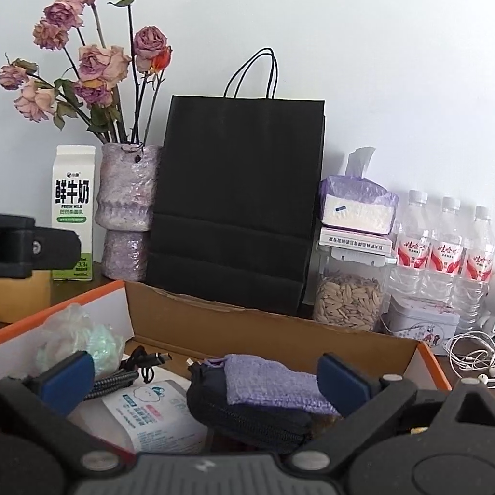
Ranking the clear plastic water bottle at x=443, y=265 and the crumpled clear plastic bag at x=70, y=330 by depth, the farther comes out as the clear plastic water bottle.
